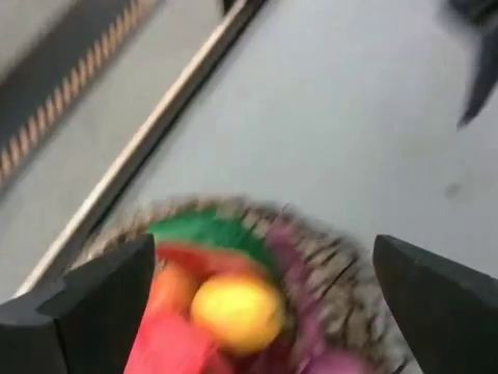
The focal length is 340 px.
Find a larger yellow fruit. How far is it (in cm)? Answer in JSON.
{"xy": [238, 312], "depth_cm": 23.4}
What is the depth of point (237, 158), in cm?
40.9
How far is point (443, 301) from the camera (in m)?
0.08
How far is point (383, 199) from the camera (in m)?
0.36
